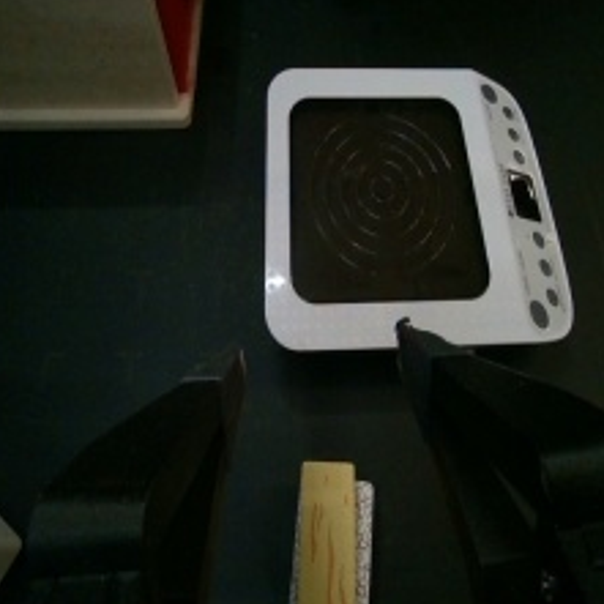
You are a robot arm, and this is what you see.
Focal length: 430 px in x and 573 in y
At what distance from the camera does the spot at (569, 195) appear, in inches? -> Depth: 11.6 inches.
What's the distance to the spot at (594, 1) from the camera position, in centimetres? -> The camera is 35.5 centimetres from the spot at (594, 1).
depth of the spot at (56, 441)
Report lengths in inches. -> Maybe 9.7 inches.
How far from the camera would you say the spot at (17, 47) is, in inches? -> It's roughly 10.9 inches from the lens.
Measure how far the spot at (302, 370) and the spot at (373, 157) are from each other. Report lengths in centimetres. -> They're about 11.3 centimetres apart.
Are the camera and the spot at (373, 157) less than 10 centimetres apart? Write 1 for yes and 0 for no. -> 0
